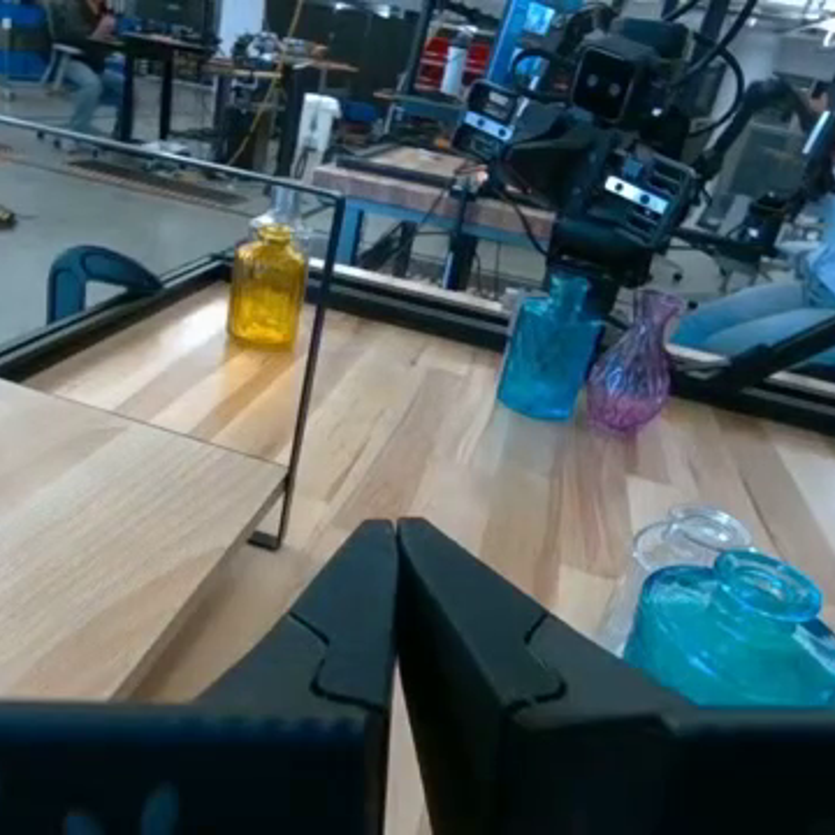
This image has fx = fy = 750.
how far to strafe and how far to raise or lower to aim at the blue vase near x=731, y=641
The offset is 119 millimeters right and 93 millimeters down.

How far is the blue vase near x=731, y=641 in front of your fingers, counting only the gripper's forward direction?
Roughly 107 millimeters.

